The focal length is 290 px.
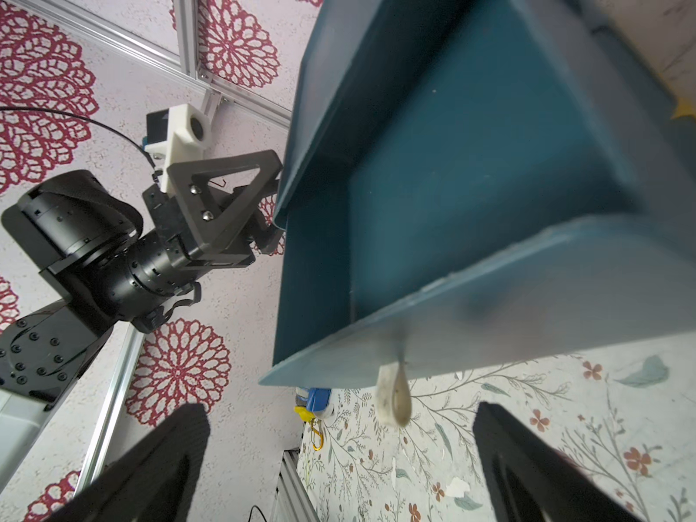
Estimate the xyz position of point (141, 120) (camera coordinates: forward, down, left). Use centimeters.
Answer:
(61.1, -28.2, 44.6)

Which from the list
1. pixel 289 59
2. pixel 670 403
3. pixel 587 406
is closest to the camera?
pixel 670 403

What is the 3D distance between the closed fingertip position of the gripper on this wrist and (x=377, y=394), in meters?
0.02

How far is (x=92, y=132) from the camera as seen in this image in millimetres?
573

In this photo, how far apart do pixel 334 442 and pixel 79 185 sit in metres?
0.48

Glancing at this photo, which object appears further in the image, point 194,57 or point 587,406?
point 194,57

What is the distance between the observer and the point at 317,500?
51.1cm

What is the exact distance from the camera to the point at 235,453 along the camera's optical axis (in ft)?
2.17

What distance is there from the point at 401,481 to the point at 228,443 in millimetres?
471

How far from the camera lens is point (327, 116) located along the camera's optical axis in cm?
13.9

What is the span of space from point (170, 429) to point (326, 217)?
0.604ft

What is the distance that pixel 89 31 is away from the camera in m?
0.56

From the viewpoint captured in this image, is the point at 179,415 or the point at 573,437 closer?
the point at 179,415

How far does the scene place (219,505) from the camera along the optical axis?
2.098 ft

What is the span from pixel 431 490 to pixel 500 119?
336 mm

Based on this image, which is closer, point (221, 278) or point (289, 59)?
point (289, 59)

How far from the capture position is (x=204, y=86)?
65.2 centimetres

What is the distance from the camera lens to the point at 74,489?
0.53m

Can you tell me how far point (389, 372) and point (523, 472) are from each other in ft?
0.16

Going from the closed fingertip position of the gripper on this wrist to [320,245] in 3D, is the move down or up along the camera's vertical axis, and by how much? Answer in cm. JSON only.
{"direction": "up", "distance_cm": 6.1}

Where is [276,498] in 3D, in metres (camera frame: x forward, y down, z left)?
(0.677, 0.511, 0.166)

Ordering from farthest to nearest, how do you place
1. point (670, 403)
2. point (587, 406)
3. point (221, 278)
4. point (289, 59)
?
point (221, 278), point (289, 59), point (587, 406), point (670, 403)

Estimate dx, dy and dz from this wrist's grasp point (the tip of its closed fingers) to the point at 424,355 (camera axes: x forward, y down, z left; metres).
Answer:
(0.006, -0.019, -0.028)

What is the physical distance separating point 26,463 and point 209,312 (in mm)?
371

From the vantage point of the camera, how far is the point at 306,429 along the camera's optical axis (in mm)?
617

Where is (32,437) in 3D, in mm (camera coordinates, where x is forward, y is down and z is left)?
(238, 137, 263)

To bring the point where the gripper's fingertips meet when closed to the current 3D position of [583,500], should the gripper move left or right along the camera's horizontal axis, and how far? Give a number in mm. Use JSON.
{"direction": "right", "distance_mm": 50}
